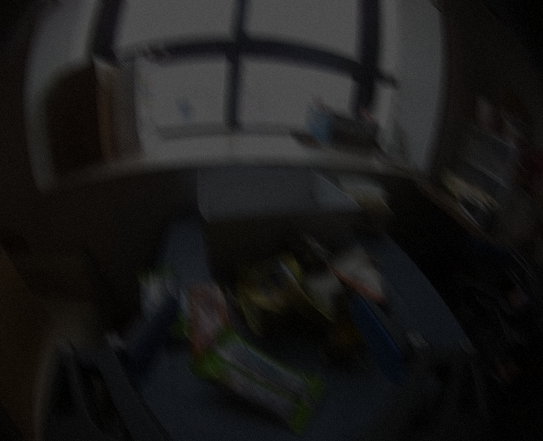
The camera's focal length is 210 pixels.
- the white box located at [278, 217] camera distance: 33.7 centimetres.
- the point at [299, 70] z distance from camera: 83.6 centimetres.
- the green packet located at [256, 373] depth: 21.2 centimetres.
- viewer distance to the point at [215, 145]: 66.6 centimetres.
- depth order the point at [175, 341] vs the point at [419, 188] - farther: The point at [419, 188].
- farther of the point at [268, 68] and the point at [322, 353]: The point at [268, 68].
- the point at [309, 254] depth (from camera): 31.9 centimetres.
